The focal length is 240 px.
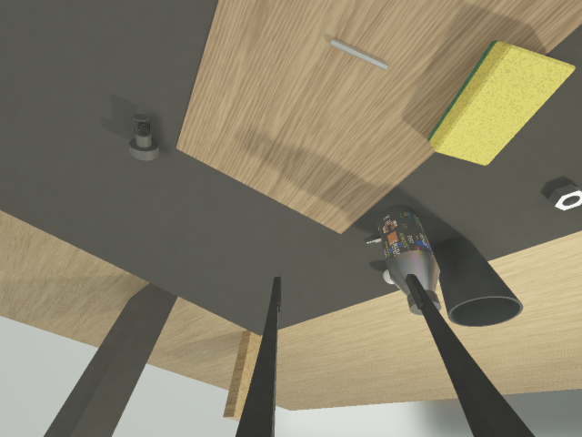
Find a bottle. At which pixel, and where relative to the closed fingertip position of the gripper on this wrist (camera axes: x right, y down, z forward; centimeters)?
(407, 252), offset (10.4, 0.7, 14.7)

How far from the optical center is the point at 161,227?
0.415 meters

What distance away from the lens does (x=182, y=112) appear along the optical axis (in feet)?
0.912

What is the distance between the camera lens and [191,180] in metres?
0.343

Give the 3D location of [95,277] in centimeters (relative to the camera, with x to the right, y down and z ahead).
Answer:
(-164.6, 49.3, 205.7)

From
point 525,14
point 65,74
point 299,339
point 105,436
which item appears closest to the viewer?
point 525,14

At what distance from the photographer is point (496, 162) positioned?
284mm

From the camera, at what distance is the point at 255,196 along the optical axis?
0.351m

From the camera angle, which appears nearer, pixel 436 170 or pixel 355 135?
pixel 355 135

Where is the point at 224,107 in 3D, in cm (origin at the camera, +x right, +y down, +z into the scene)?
(-7.3, -12.1, 26.9)

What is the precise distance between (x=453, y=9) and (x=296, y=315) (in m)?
0.572

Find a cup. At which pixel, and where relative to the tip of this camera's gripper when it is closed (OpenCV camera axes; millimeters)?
(472, 284), offset (198, 50, 174)

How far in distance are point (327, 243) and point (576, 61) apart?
1.057 ft

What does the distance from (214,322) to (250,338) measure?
1.311 feet

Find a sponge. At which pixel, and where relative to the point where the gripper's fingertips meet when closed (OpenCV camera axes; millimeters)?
(496,101), offset (153, -135, 84)

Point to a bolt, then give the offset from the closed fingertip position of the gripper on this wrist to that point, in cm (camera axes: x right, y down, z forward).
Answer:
(143, 140), offset (-19.8, -12.1, 15.1)

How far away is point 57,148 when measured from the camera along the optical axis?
32.7 centimetres

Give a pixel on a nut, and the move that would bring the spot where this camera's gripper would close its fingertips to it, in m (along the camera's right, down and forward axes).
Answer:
(568, 201), offset (0.314, -0.052, 0.170)

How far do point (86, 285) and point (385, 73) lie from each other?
280.9cm

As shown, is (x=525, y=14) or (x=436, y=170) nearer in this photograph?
(x=525, y=14)

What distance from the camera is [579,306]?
1.705 meters

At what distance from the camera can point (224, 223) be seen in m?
0.395
